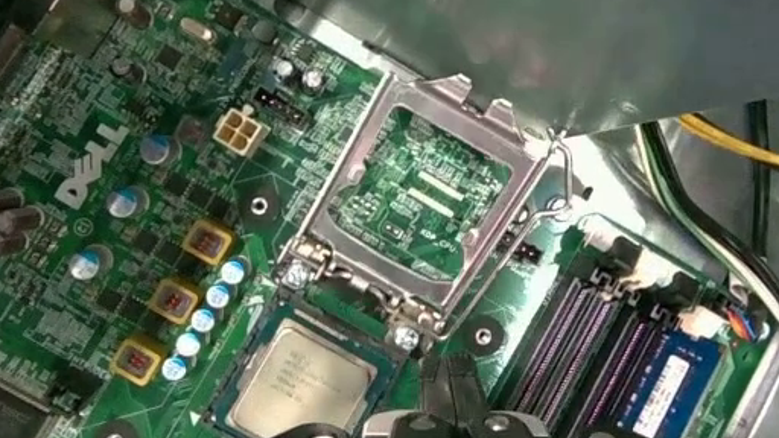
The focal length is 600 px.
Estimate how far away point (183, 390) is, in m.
0.168
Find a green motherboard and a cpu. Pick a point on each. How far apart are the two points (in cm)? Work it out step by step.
Green motherboard: at (111, 152), depth ≈ 17.0 cm
Cpu: at (300, 380), depth ≈ 16.5 cm
Difference across the image ≈ 8.3 cm
Depth difference = 17.0 - 16.5 = 0.5 cm
Distance = √(difference across the image² + depth difference²) = √(8.3² + 0.5²) = 8.3 cm
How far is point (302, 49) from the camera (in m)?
0.176
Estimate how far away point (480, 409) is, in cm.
12.1
